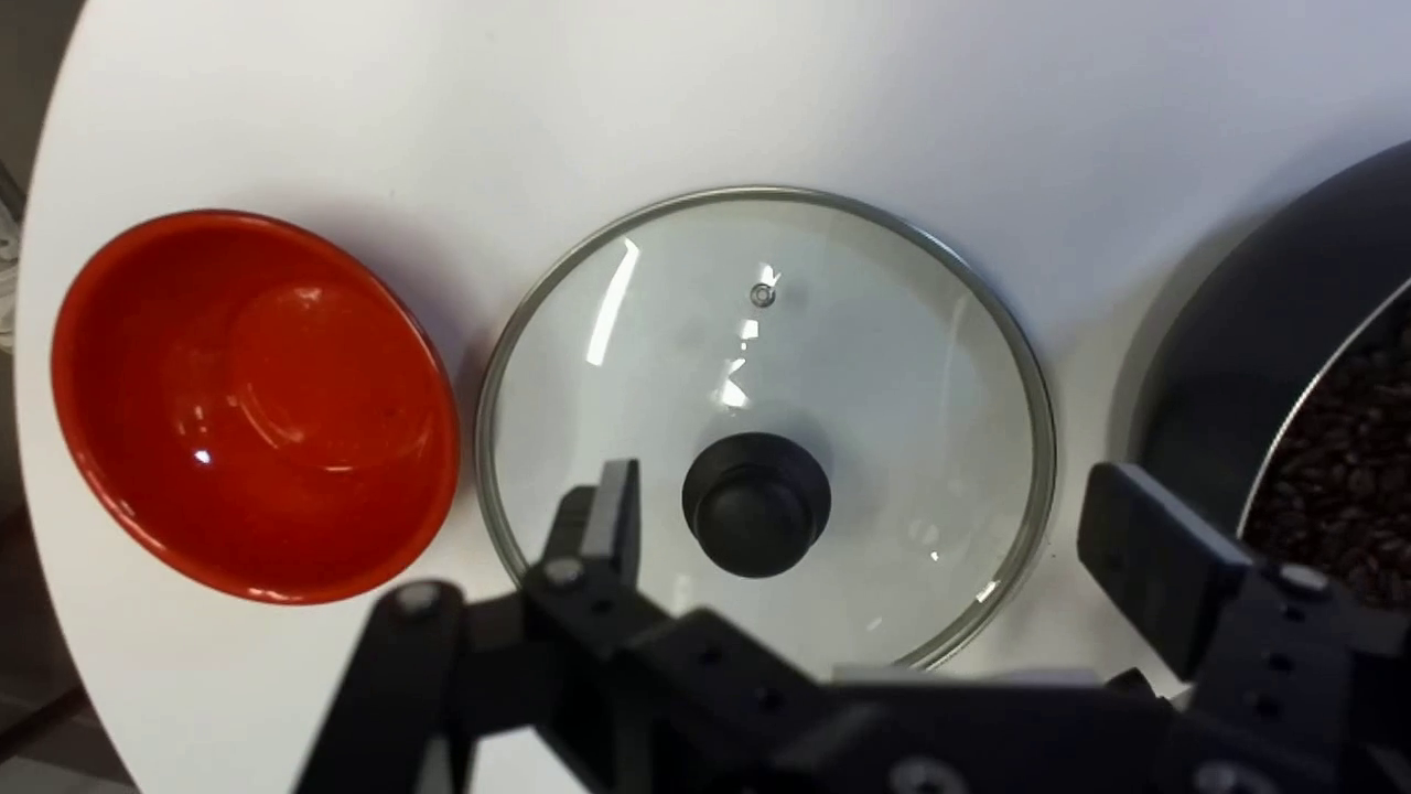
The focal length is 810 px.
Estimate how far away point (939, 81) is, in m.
0.303
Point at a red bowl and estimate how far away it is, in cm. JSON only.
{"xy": [251, 393], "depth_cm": 36.3}
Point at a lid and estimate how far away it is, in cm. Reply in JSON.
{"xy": [762, 343], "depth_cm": 34.0}
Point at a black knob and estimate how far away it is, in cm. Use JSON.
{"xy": [756, 497], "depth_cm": 30.5}
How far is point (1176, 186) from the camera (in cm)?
30.9
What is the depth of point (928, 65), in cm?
30.2
